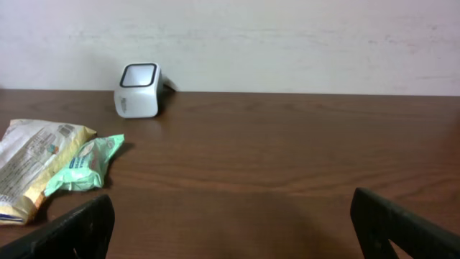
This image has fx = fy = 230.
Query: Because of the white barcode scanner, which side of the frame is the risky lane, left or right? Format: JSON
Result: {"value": "left"}
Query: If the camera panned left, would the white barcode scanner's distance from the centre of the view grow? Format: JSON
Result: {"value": "no"}
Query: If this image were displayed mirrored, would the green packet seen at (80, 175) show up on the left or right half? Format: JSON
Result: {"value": "right"}
